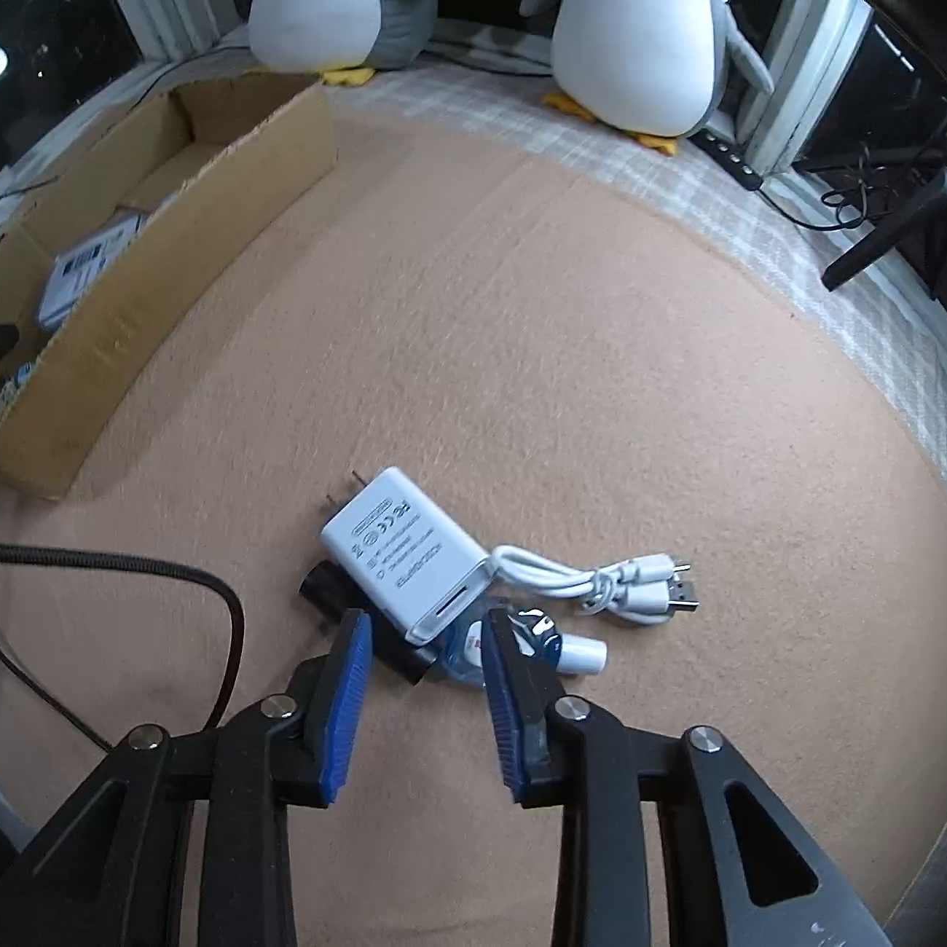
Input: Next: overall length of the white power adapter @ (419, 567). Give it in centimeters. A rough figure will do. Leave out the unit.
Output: 5
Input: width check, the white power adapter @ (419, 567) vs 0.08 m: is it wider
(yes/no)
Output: No
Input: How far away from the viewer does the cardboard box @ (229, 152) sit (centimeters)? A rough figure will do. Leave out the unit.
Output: 14
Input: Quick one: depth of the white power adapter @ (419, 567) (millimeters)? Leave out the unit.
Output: 131
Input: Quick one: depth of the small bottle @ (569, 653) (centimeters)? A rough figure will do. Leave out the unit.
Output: 14
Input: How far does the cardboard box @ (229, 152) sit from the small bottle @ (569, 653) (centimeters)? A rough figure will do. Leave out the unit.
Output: 24
